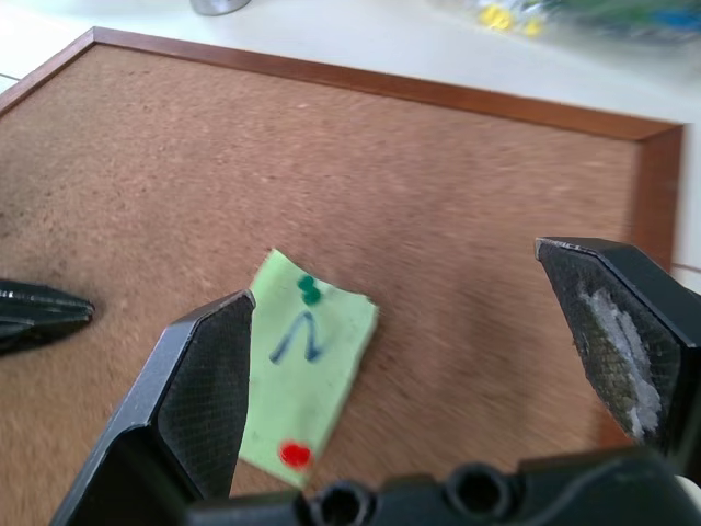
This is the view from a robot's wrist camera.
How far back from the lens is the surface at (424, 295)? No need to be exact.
0.17 m

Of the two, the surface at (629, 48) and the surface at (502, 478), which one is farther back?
the surface at (629, 48)

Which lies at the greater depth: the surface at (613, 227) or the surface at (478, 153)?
the surface at (478, 153)

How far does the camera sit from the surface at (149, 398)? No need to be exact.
0.06 m

